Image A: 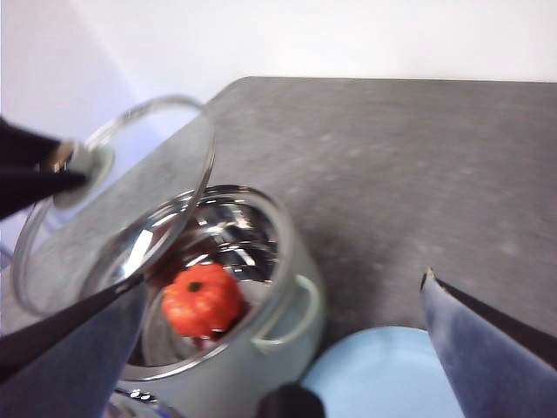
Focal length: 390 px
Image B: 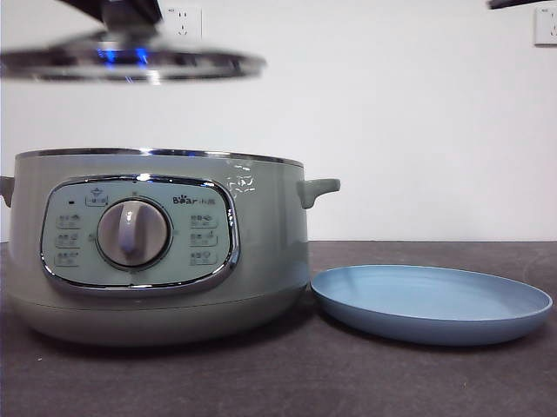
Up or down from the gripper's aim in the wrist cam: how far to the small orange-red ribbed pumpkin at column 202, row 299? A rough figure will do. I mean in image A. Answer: 157 mm down
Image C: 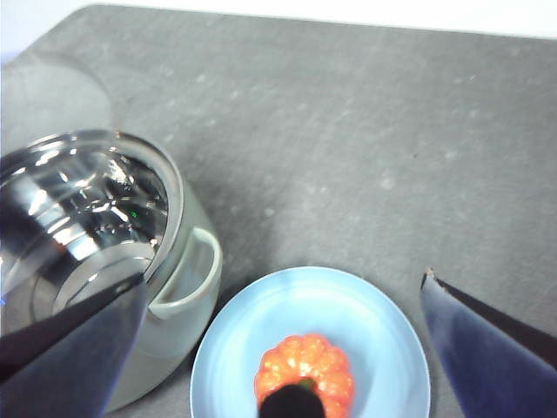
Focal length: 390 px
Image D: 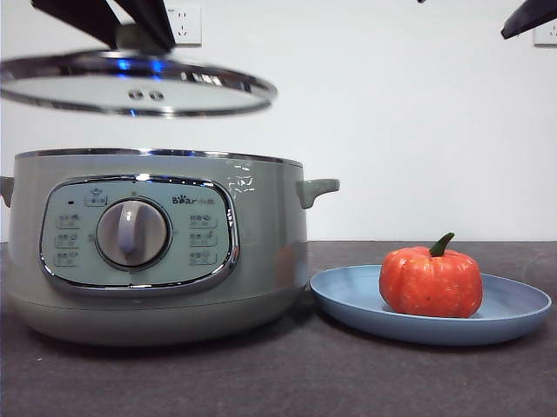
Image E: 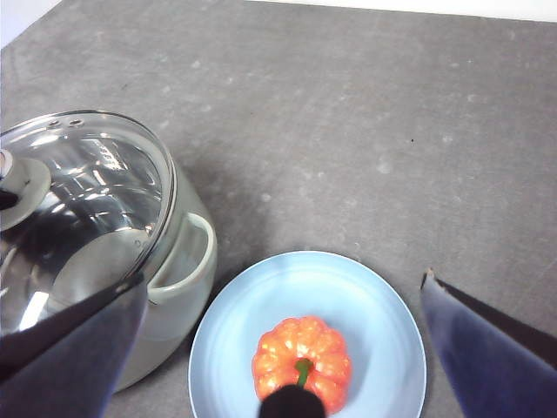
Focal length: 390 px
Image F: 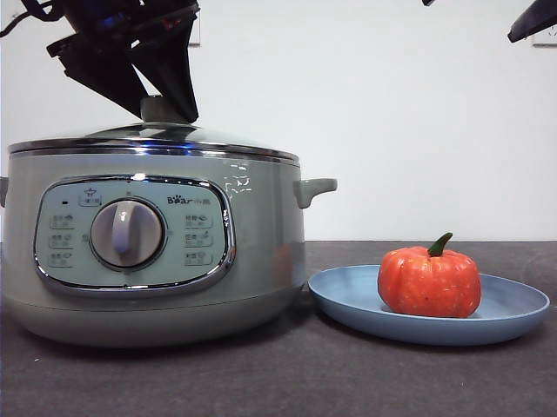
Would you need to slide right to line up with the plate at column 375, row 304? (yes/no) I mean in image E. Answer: yes
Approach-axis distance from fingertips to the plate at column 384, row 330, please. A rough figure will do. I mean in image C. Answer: ~180 mm
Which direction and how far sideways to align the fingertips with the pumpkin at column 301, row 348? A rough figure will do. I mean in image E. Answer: 13 mm to the right
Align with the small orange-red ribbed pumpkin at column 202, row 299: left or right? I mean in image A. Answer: left
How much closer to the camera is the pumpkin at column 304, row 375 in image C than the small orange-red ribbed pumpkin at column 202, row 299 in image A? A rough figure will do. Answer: 96 mm
